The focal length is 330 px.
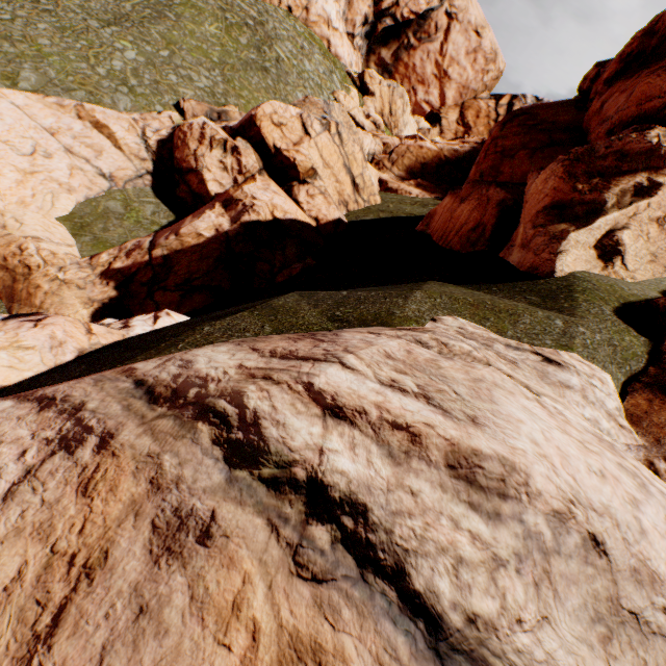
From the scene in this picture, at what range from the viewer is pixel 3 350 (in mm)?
5035

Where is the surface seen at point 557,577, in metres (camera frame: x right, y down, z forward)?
(0.99, 1.08, 1.47)

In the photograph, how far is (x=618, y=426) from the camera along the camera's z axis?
140 inches

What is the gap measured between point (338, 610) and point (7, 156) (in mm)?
24309

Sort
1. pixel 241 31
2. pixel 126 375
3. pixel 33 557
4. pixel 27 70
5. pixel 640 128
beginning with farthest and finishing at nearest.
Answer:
pixel 241 31, pixel 27 70, pixel 640 128, pixel 126 375, pixel 33 557

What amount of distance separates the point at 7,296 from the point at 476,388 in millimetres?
17944

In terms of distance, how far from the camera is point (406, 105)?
156 feet

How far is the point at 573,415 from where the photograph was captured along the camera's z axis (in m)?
2.83

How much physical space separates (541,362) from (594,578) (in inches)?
113

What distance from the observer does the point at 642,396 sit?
402 cm

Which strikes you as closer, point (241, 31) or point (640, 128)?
point (640, 128)

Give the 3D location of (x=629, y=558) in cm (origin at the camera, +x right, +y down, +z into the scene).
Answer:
(133, 102, 150)

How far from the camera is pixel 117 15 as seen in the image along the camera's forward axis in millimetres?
26562

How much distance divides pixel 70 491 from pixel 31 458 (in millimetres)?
391

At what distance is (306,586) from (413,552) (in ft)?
1.54

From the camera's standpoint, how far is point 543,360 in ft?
13.0

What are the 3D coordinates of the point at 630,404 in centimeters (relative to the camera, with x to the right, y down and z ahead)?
(350, 84, 392)

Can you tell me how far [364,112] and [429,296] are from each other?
4458cm

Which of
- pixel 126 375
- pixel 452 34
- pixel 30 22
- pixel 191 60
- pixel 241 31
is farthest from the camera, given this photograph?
pixel 452 34

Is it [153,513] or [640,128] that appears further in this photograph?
[640,128]

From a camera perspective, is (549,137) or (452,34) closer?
(549,137)

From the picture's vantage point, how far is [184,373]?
8.65ft

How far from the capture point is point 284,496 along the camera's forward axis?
1588 millimetres
